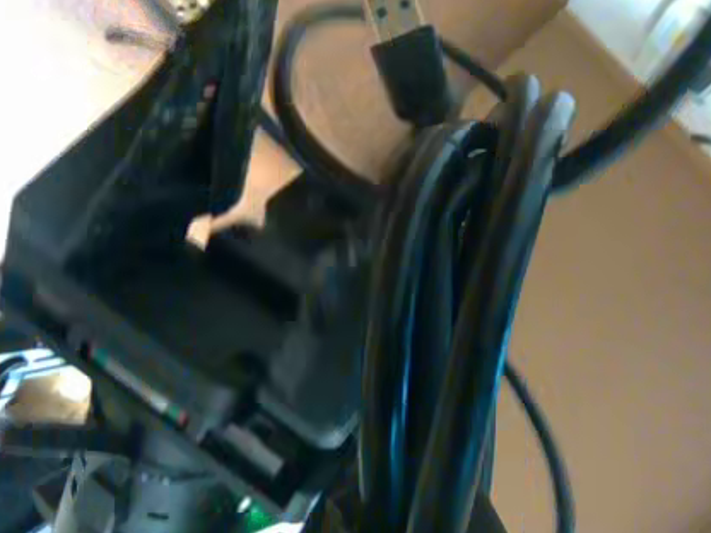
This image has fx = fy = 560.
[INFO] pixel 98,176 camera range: 13.9cm
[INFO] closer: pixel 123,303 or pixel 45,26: pixel 123,303
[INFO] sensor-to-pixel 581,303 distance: 89.2cm
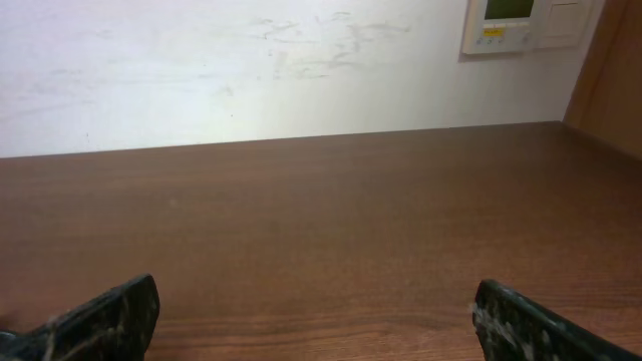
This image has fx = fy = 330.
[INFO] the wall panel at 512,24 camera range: 55.5cm
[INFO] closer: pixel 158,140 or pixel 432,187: pixel 432,187
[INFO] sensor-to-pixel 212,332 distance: 27.6cm
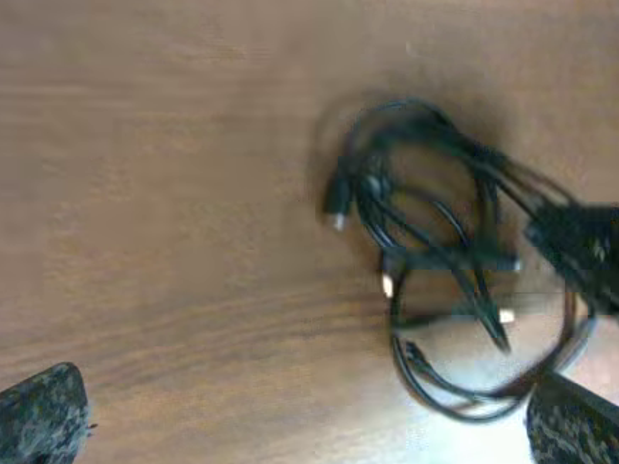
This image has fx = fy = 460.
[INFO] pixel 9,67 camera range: 28.8cm
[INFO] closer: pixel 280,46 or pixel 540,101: pixel 280,46
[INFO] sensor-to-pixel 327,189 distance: 34.3cm
